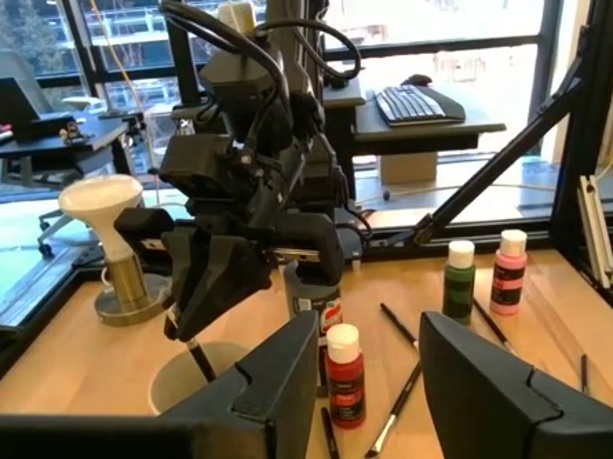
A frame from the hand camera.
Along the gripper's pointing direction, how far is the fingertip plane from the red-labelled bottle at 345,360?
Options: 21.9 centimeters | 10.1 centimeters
21.9 centimeters
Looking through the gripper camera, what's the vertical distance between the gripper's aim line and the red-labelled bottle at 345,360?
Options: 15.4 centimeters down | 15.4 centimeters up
15.4 centimeters down
